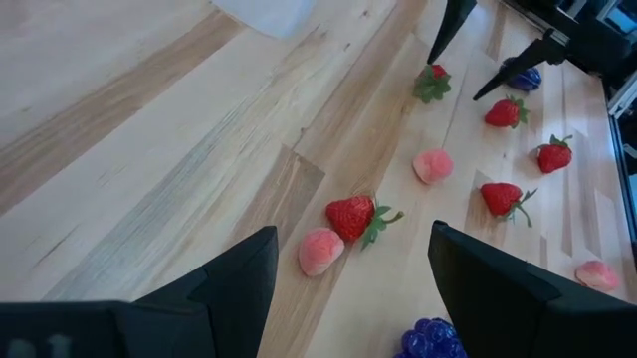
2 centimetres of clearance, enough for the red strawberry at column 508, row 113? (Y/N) N.
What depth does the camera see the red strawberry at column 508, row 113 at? 36.6 centimetres.
